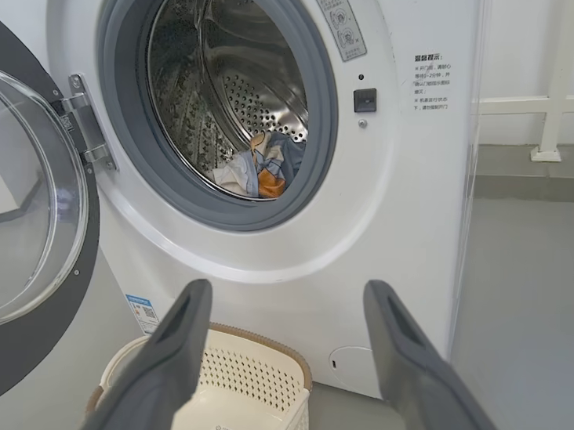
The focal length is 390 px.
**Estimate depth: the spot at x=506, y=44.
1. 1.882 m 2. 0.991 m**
2

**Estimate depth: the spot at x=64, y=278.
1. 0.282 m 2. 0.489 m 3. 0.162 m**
2

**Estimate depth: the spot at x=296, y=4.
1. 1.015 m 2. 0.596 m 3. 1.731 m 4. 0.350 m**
4

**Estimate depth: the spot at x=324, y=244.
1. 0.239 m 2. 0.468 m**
2

